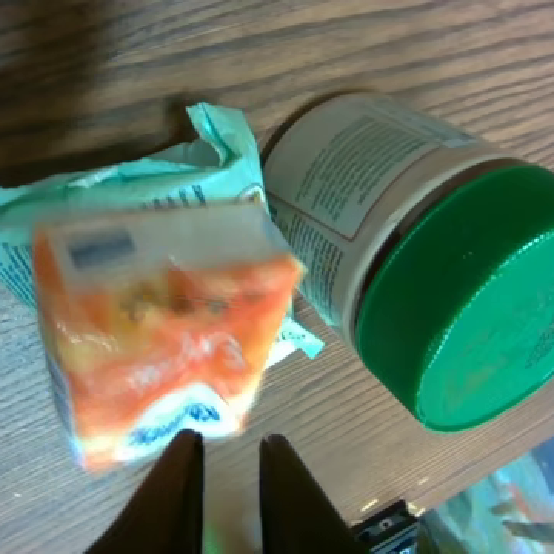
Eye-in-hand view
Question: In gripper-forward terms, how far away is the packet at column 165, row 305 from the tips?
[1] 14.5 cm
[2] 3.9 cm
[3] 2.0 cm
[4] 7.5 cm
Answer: 3

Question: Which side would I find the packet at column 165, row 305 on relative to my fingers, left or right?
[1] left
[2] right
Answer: 1

